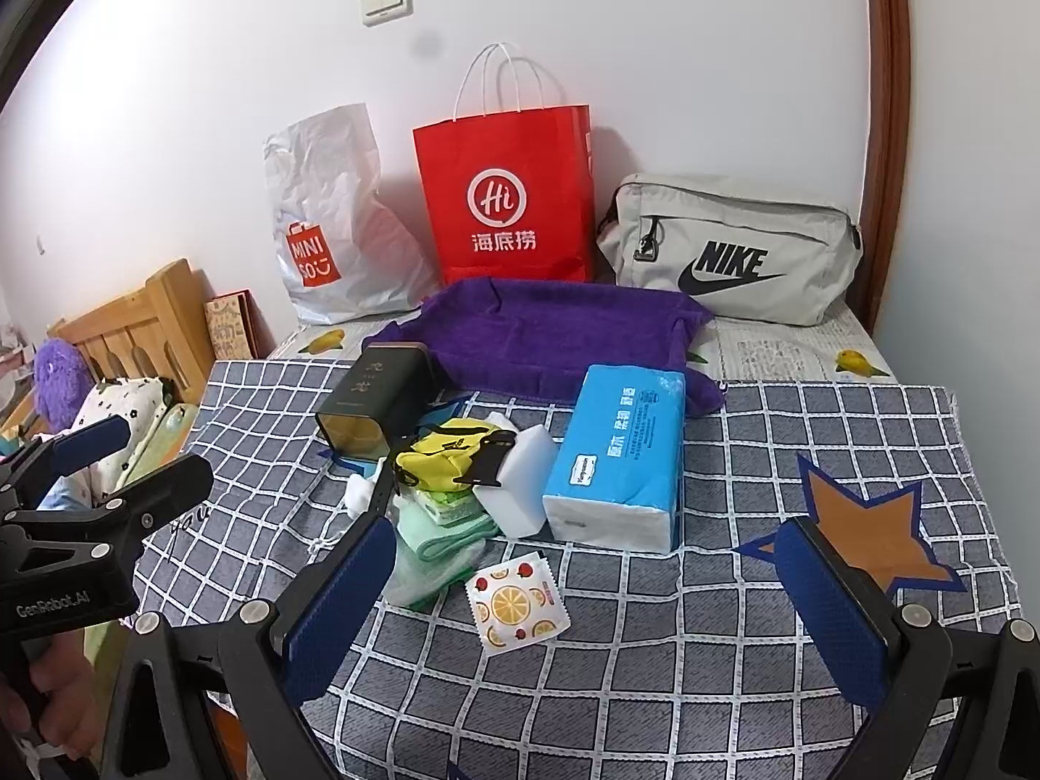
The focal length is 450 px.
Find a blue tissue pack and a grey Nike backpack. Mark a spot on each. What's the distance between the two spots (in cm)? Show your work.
Blue tissue pack: at (610, 492), depth ~ 29.2 cm
Grey Nike backpack: at (759, 254), depth ~ 53.3 cm
Gap in the image plane ~ 32.2 cm
Depth gap = 53.3 - 29.2 = 24.1 cm
Distance = sqrt(gap in the image plane**2 + depth gap**2) = sqrt(32.2**2 + 24.1**2) = 40.2 cm
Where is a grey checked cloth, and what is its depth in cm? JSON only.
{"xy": [686, 705], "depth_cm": 21.2}
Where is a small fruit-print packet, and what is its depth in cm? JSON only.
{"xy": [513, 597], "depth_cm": 28.2}
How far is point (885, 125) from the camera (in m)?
0.508
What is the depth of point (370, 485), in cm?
33.6
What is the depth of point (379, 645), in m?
0.253
